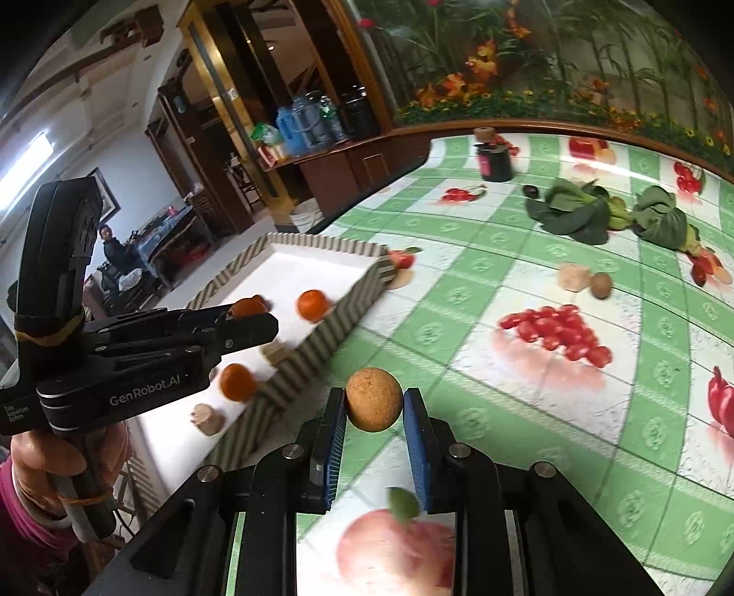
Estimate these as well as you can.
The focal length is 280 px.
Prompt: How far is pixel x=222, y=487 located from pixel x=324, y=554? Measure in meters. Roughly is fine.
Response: 0.12 m

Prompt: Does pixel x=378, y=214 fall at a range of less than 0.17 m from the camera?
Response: no

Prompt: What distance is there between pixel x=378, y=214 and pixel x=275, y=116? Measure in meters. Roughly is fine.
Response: 1.96 m

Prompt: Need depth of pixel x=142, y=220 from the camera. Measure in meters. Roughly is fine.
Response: 3.25 m

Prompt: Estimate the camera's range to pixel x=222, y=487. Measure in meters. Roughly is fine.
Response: 0.06 m

